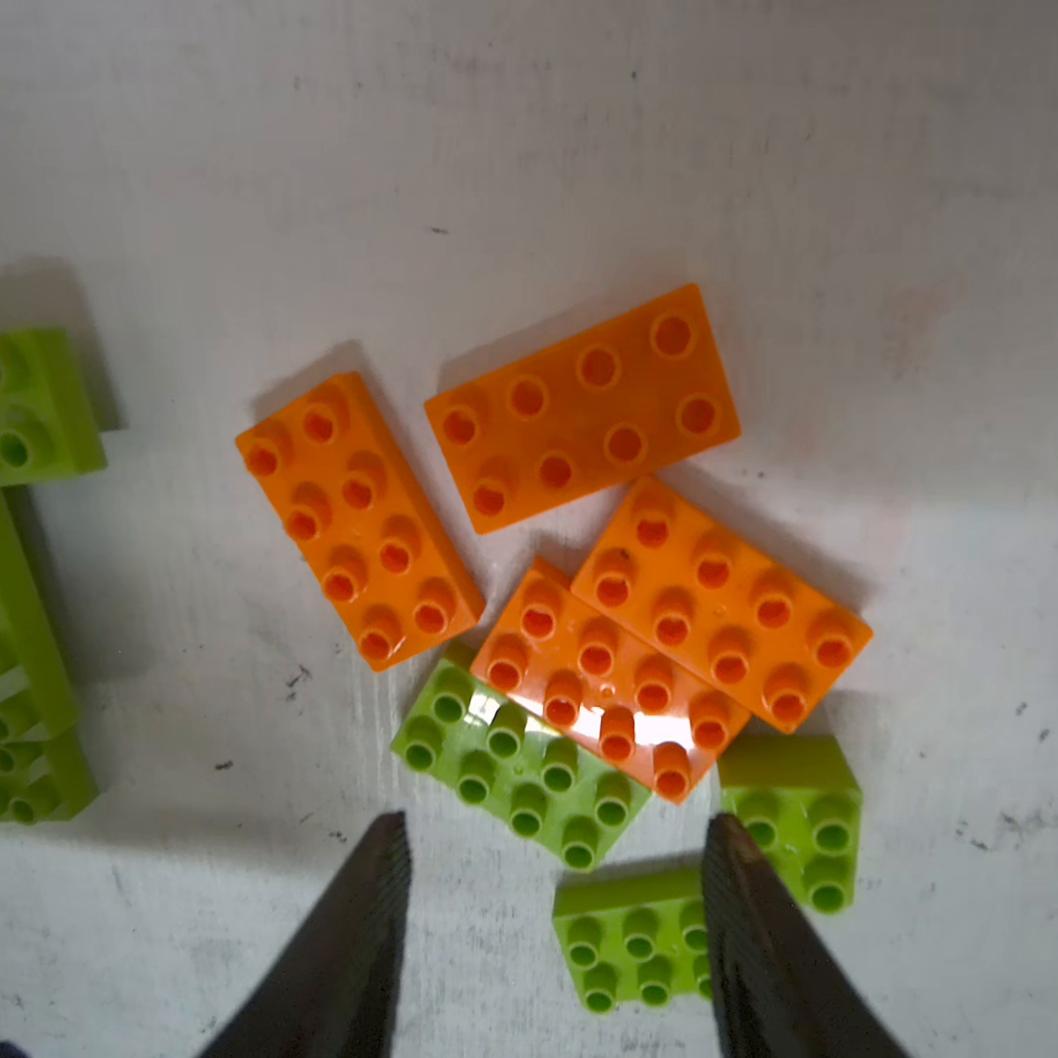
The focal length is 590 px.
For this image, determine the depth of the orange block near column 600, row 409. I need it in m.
Roughly 0.131m from the viewpoint.
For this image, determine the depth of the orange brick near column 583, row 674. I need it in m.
Roughly 0.149m from the viewpoint.
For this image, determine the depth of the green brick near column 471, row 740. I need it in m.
Roughly 0.158m from the viewpoint.
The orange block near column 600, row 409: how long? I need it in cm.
Roughly 6.4cm.
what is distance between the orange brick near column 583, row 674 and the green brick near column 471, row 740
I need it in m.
0.036m or so.
